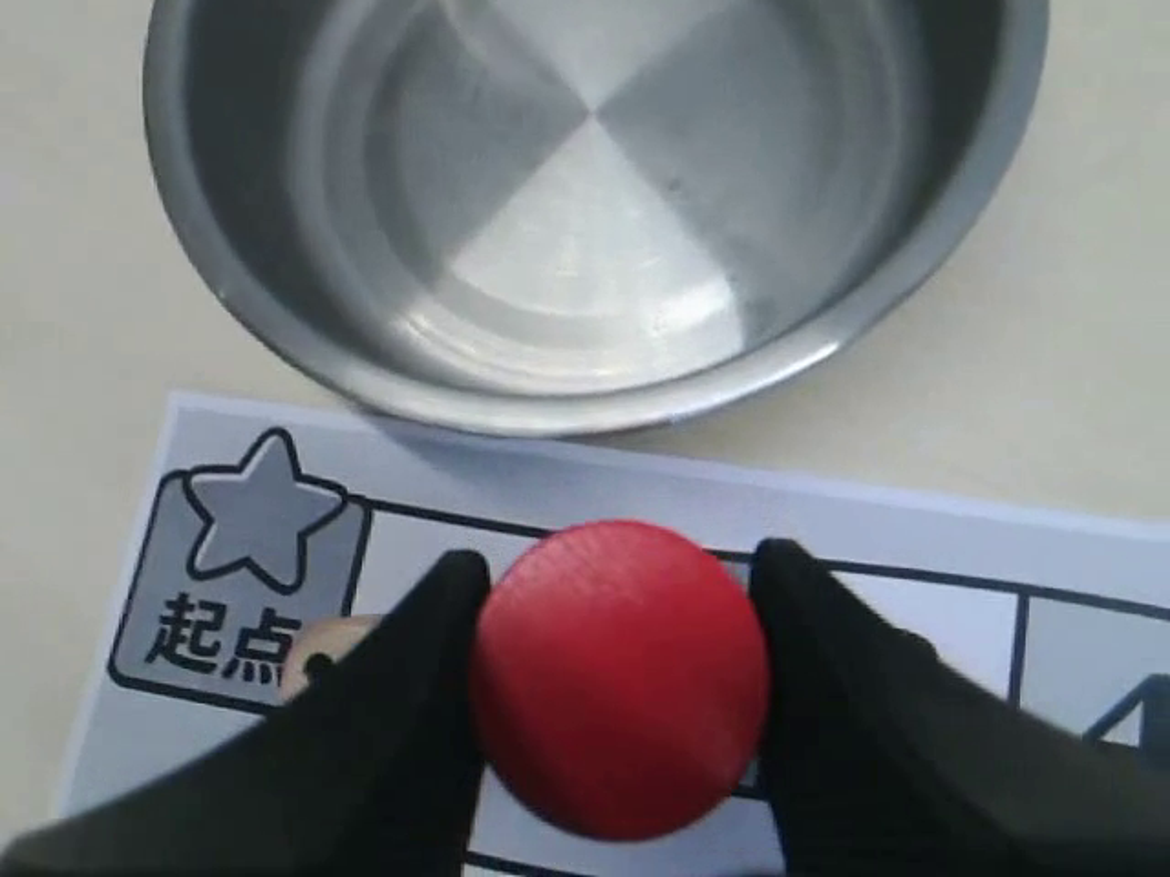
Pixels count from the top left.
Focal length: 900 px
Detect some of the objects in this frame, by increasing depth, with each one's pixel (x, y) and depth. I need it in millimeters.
white paper game board: [258, 523]; 208 mm
stainless steel bowl: [490, 216]; 219 mm

